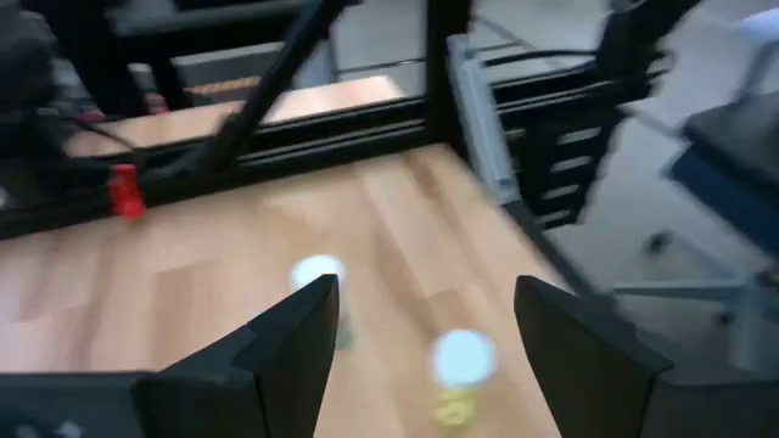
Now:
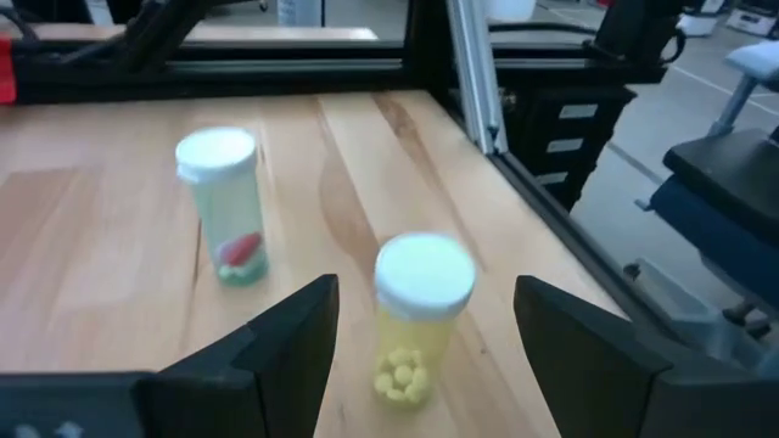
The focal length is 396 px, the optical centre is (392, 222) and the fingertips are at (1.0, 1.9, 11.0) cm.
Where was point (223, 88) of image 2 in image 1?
[281, 169]
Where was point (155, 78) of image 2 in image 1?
[234, 173]
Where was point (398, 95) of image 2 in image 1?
[422, 153]
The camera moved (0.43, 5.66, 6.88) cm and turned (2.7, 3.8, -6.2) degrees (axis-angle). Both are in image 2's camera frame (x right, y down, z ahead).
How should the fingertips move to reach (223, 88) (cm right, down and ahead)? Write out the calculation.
In image 1: (281, 169)
Lens distortion: small
Without the rotation = (281, 169) rotated by (-2.7, -3.8, 6.2) degrees = (258, 174)
Parallax in y = 174 - 88 = 86 px
Pixels from centre = 174 - 222 = -48 px
Depth = (focal length · move down - pixels from centre · move ahead) / parallax = (396 · 5.66 - (-48) · 6.88) / 86 = (2241.36 - (-330.24)) / 86 = 2571.6 / 86 = 29.9 cm
Right of the camera ≈ -12.9 cm
Down from the camera ≈ -10.3 cm
Offset = (right, down, depth) - fingertips = (-12.9, -10.3, 29.9) - (1.0, 1.9, 11.0) = (-13.9, -12.2, 18.9) cm
If I closed now, would that point be between the fingertips? no
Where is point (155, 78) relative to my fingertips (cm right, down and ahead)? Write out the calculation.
In image 1: (234, 173)
Lens distortion: small
Without the rotation = (234, 173) rotated by (-2.7, -3.8, 6.2) degrees = (209, 172)
Parallax in y = 172 - 78 = 94 px
Pixels from centre = 172 - 222 = -50 px
Depth = (focal length · move down - pixels from centre · move ahead) / parallax = (396 · 5.66 - (-50) · 6.88) / 94 = (2241.36 - (-344)) / 94 = 2585.36 / 94 = 27.5 cm
Right of the camera ≈ -16.8 cm
Down from the camera ≈ -10.1 cm
Offset = (right, down, depth) - fingertips = (-16.8, -10.1, 27.5) - (1.0, 1.9, 11.0) = (-17.8, -12.0, 16.5) cm
If I closed now, would that point be between the fingertips? no
